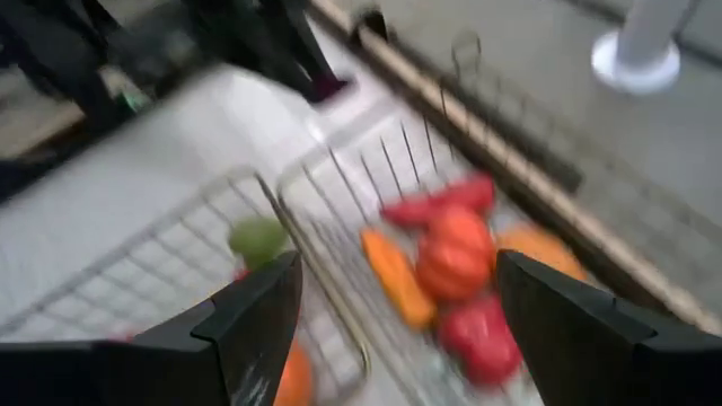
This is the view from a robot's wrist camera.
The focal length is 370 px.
the on-screen vertical direction for getting the red pepper @ (475, 334) to the carrot @ (392, 268) is up
For horizontal centring in the image, the red pepper @ (475, 334) has to move to the left.
